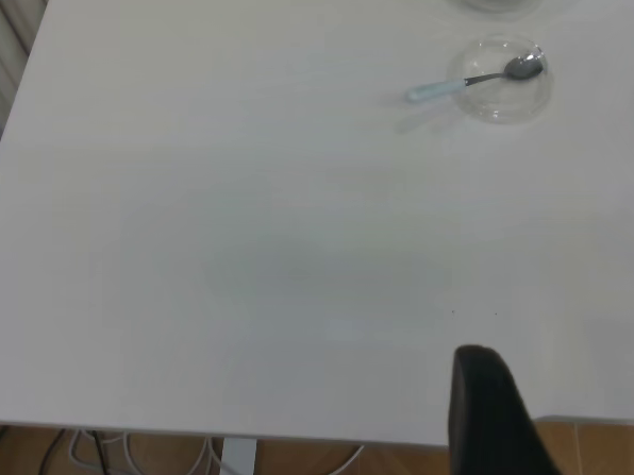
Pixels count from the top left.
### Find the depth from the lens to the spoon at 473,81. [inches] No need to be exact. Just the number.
22

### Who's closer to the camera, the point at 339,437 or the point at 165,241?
point at 339,437

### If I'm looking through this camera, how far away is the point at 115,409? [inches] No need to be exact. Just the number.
18

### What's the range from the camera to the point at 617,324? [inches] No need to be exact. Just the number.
19

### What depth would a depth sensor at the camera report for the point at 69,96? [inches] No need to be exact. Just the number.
23

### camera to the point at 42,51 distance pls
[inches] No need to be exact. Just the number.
24

